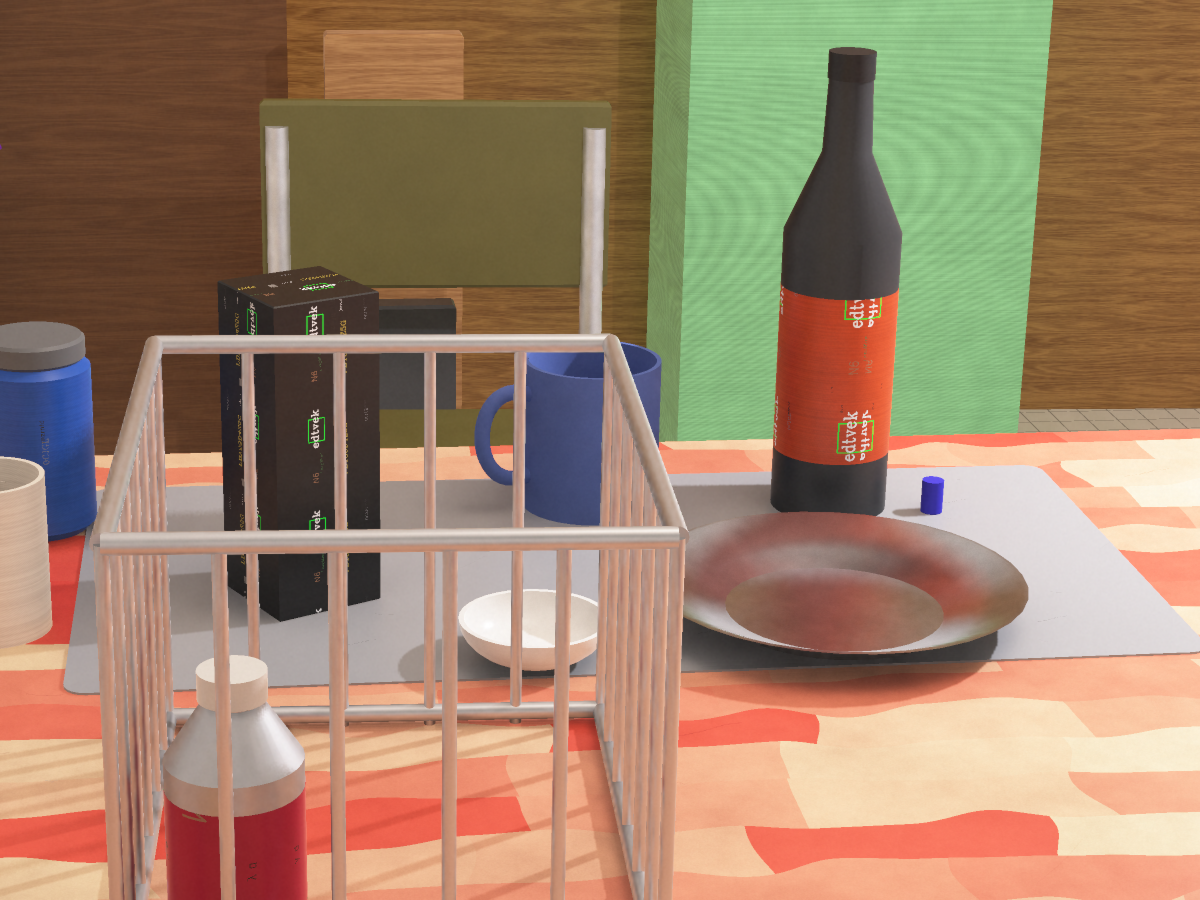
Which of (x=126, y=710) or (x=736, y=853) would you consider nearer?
(x=126, y=710)

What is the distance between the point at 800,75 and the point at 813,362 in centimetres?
244.1

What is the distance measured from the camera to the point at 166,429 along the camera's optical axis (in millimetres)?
3717

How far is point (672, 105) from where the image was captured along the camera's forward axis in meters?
4.09

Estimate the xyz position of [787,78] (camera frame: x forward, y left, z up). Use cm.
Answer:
(394.5, -30.0, 59.4)

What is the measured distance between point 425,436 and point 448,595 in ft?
0.91

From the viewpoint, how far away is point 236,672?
1.04 m

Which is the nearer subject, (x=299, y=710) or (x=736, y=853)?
(x=736, y=853)

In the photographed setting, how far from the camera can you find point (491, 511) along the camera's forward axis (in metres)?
1.61

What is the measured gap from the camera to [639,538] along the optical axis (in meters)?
0.98

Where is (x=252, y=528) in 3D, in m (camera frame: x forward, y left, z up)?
(1.258, 0.177, -0.040)

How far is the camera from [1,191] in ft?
11.70

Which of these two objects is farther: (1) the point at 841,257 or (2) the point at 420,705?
(1) the point at 841,257

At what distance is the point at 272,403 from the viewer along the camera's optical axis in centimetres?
138.6

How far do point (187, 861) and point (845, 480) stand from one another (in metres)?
0.66

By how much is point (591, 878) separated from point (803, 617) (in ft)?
1.09

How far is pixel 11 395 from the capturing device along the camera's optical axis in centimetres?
150.2
